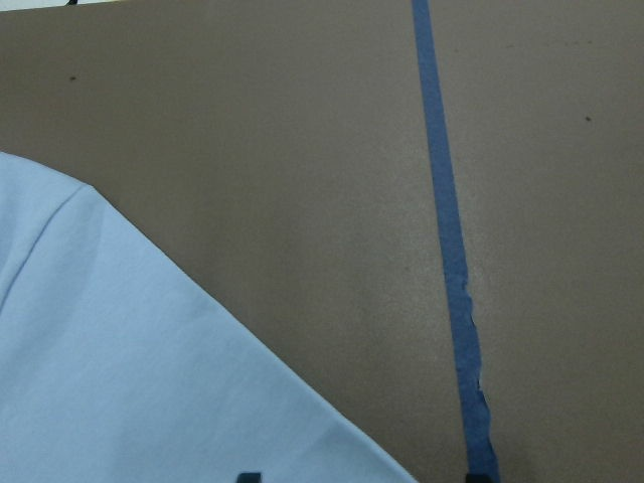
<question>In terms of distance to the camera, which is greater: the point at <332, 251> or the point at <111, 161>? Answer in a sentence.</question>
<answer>I think the point at <111, 161>.</answer>
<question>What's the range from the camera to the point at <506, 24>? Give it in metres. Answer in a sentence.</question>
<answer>It's 0.278 m away.</answer>
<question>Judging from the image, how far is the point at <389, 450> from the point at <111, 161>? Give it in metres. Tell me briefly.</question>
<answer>Somewhere around 0.200 m.</answer>
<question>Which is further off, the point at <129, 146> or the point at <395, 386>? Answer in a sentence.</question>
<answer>I think the point at <129, 146>.</answer>
